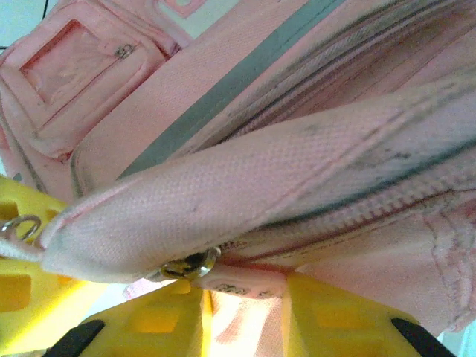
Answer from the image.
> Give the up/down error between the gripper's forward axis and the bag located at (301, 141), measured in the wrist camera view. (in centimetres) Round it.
5 up
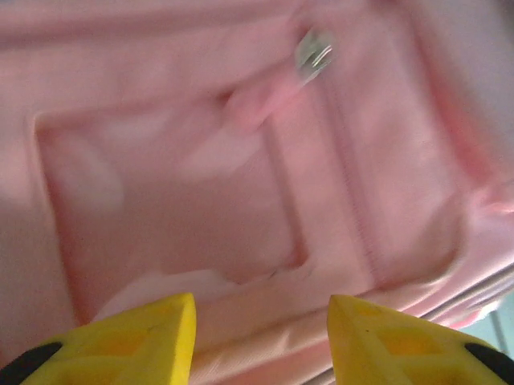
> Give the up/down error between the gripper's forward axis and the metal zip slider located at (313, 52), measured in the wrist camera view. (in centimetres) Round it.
7 up
